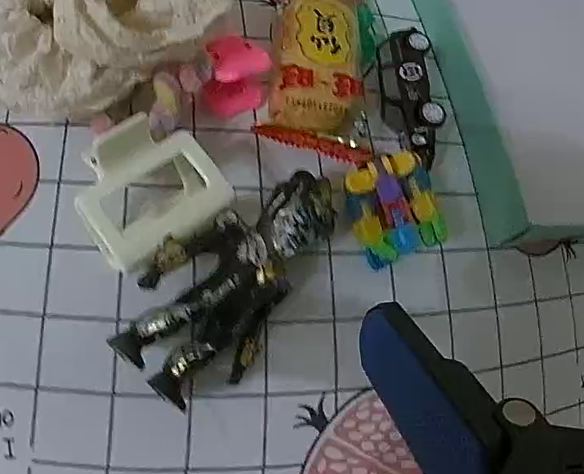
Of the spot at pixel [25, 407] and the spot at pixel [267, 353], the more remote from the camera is the spot at pixel [267, 353].
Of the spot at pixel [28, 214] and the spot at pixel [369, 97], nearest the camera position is the spot at pixel [28, 214].
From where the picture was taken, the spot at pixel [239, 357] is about 19.2 cm away.
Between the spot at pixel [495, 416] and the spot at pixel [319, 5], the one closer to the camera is the spot at pixel [495, 416].
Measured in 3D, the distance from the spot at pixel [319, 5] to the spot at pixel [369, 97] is 5.5 cm.
